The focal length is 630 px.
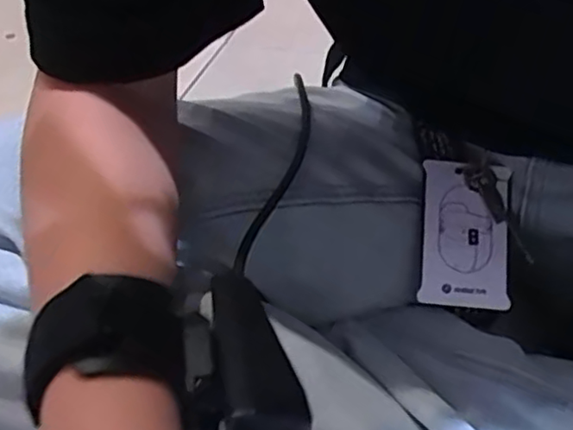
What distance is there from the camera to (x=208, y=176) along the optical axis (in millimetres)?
310

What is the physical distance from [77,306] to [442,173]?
0.244 meters

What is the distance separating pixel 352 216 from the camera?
1.144 feet

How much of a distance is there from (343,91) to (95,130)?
0.717 feet

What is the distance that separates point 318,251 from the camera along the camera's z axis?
33.7 centimetres

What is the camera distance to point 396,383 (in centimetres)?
31.9

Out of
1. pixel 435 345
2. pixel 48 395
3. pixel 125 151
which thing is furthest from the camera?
pixel 435 345

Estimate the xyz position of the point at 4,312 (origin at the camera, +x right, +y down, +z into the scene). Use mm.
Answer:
(-113, 39, 253)

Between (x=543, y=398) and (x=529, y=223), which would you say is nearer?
(x=543, y=398)

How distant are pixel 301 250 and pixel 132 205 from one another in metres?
0.119

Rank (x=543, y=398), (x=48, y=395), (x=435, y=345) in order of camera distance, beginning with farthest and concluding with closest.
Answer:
(x=435, y=345) > (x=543, y=398) > (x=48, y=395)

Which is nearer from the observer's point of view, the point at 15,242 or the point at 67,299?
the point at 67,299

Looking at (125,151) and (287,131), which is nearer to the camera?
(125,151)

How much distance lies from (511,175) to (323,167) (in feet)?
0.378

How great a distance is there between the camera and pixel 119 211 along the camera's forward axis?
230 mm

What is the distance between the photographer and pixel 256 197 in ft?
1.065

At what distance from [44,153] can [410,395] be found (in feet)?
0.670

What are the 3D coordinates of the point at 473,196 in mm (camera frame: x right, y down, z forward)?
(110, -11, 370)

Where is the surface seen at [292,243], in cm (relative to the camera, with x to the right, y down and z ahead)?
(0.3, 1.5, 32.8)

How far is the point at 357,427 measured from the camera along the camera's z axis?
0.293 m

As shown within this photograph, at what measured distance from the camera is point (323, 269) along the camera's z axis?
342 millimetres

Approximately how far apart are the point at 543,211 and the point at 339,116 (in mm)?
134

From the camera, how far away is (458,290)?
36.0cm
